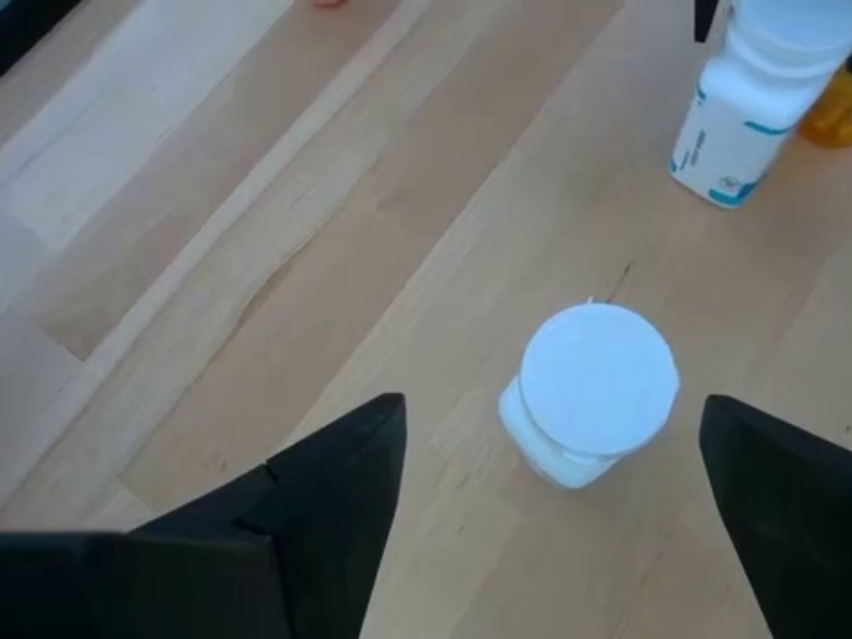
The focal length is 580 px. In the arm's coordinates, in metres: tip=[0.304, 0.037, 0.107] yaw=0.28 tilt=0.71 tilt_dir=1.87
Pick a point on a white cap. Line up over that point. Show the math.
White cap: pixel (596, 374)
Spot straight below the gripper: (542, 464)
Gap right in the picture ≈ 0.013 m
Gap up in the picture ≈ 0.019 m
Picture right, in the arm's axes = (cos(yaw), sin(yaw)) = (cos(0.28), sin(0.28)) = (0.961, 0.276)
Picture up, in the arm's axes = (-sin(yaw), cos(yaw)) = (-0.276, 0.961)
Move = gap right × picture right + gap up × picture up = 0.013 × (0.961, 0.276) + 0.019 × (-0.276, 0.961) = (0.007, 0.022) m
Goal = tip + move = (0.304, 0.037) + (0.007, 0.022) = (0.311, 0.059) m
Distance to move = √(0.007² + 0.022²) = 0.023 m
Lined up before the move (within 0.02 m)? 0.023 ≥ 0.02, so no
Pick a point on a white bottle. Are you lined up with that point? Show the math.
White bottle: pixel (791, 36)
Spot straight below the gripper: (542, 464)
Gap right in the picture ≈ 0.078 m
Gap up in the picture ≈ 0.121 m
Picture right, in the arm's axes = (cos(yaw), sin(yaw)) = (cos(0.28), sin(0.28)) = (0.961, 0.276)
Picture up, in the arm's axes = (-sin(yaw), cos(yaw)) = (-0.276, 0.961)
Move = gap right × picture right + gap up × picture up = 0.078 × (0.961, 0.276) + 0.121 × (-0.276, 0.961) = (0.042, 0.138) m
Goal = tip + move = (0.304, 0.037) + (0.042, 0.138) = (0.346, 0.175) m
Distance to move = √(0.042² + 0.138²) = 0.144 m
Lined up (within 0.02 m)? 0.144 ≥ 0.02, so no
